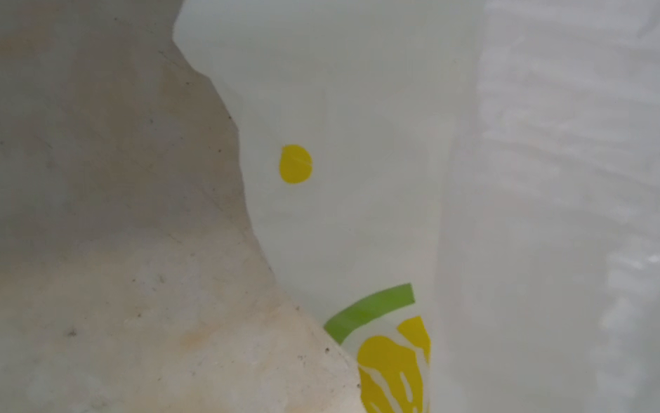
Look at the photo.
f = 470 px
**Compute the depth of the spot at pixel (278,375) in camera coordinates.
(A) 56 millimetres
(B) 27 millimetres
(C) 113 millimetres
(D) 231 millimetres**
D

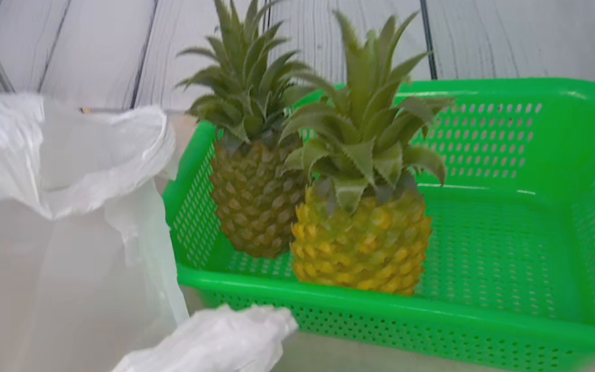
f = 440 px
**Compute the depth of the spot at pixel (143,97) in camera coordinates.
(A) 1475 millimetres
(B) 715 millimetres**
B

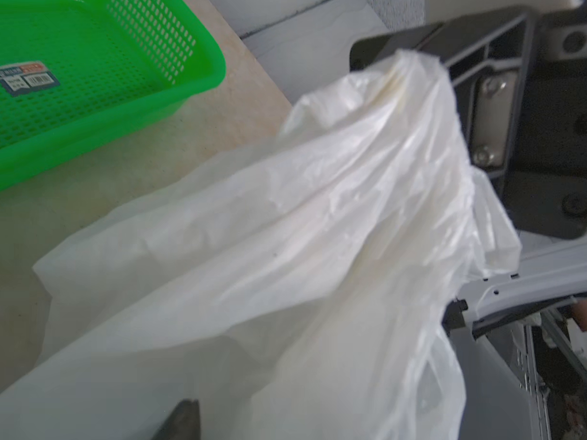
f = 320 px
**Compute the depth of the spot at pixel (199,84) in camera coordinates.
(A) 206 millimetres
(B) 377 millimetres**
B

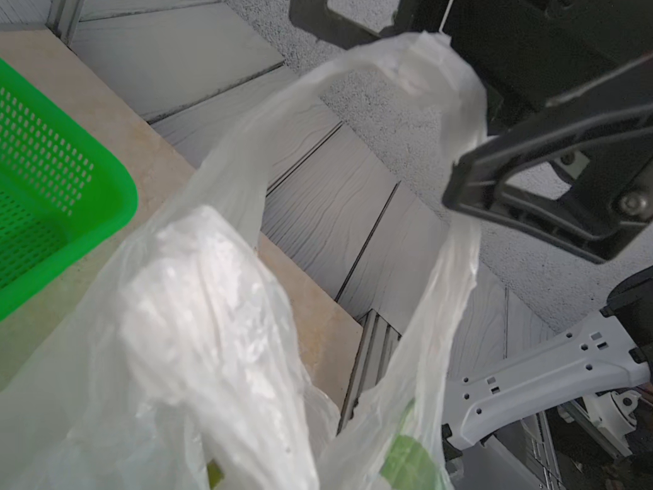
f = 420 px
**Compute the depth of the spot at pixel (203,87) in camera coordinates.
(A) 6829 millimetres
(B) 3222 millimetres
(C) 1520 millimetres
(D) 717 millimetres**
D

